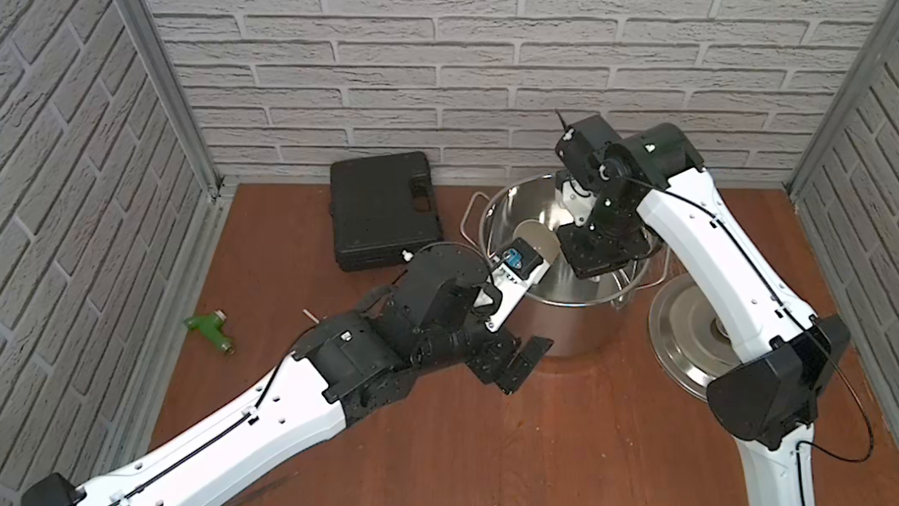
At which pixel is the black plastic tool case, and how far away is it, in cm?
(371, 197), 114.9 cm
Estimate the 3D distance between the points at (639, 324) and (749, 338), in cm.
49.3
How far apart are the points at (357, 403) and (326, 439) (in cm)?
3.9
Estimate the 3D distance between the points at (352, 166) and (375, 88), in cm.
16.0
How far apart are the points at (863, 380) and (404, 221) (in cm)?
79.3
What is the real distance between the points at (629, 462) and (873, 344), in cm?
50.6
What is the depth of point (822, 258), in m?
1.185
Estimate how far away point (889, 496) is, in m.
0.860
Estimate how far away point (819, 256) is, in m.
1.187
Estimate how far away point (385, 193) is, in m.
1.158
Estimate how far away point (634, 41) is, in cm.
102.8
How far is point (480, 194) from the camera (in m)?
0.985
